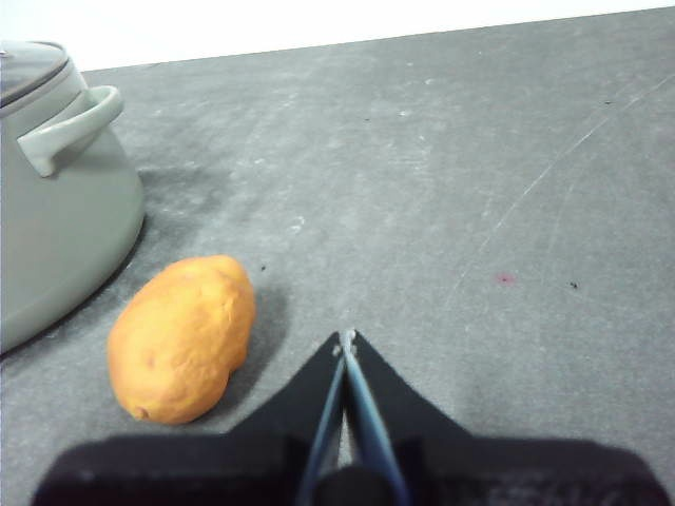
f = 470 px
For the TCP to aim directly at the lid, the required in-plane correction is 187 mm left and 69 mm up.
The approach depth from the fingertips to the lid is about 175 mm.
